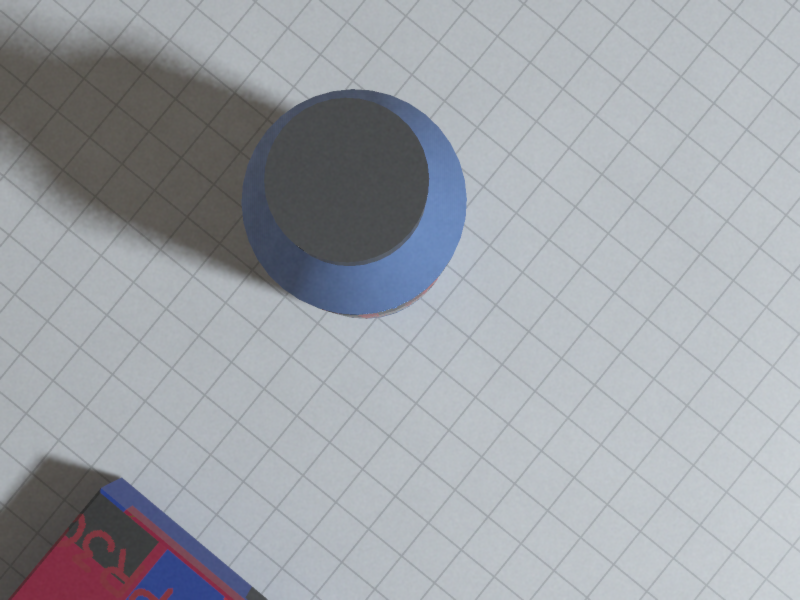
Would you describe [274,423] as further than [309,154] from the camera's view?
Yes

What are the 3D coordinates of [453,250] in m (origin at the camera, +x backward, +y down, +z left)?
(-0.266, -0.010, -0.011)

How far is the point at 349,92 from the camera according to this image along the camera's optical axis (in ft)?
0.87

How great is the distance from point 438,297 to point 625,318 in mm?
52

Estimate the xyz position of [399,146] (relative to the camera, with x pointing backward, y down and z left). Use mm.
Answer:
(-230, -28, 0)

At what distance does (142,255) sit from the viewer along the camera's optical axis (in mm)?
351

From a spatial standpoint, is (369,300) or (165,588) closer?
(369,300)

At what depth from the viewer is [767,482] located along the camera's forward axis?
34.9 centimetres

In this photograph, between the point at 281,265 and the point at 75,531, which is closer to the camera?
the point at 281,265

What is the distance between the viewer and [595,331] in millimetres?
350

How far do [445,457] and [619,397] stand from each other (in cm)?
5.1

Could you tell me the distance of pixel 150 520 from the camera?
13.03 inches

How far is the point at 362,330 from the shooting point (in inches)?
13.79

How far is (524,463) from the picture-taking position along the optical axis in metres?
0.35

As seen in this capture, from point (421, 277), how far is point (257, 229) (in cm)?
3.5

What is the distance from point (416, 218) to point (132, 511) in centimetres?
13.9

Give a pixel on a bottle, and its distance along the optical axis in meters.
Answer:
[354,203], 0.230 meters

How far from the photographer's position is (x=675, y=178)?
35.1 cm
